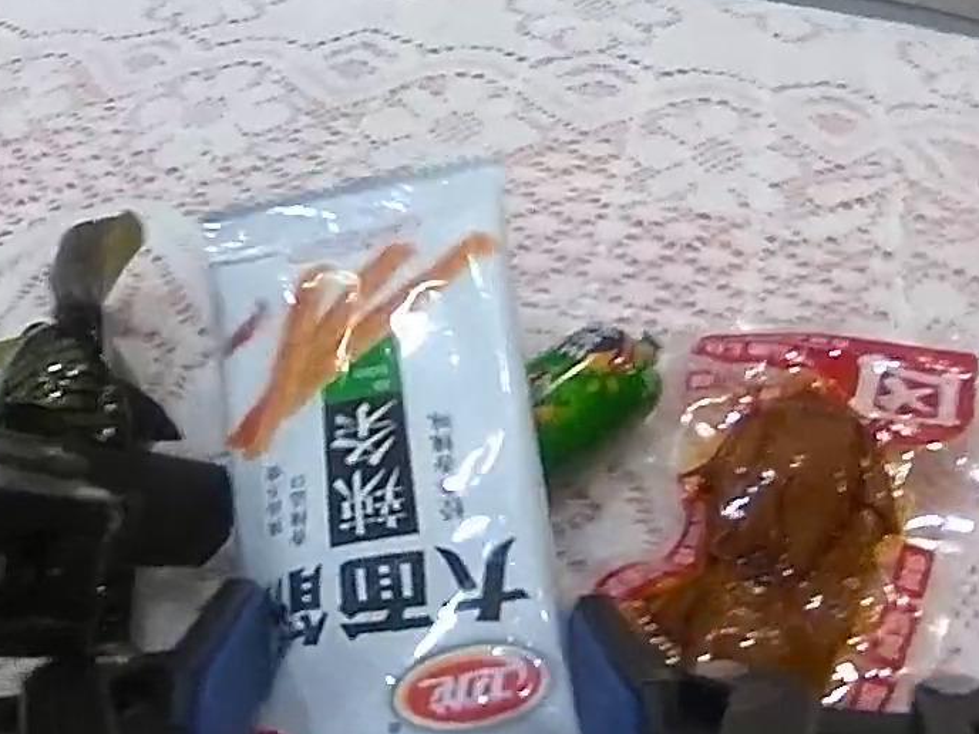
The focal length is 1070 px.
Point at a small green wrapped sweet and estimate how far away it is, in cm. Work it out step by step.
Position in the image: (588, 386)
Opposite edges: (561, 341), (616, 436)
Size in pixels = √((616 − 561)² + (436 − 341)²) = 110 px
Real size ≈ 2.1 cm
Depth = focal length × real size ÷ size in pixels = 1070 × 2.1 ÷ 110 = 20.4 cm
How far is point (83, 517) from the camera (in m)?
0.122
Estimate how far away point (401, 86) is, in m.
0.318
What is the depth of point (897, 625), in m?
0.175
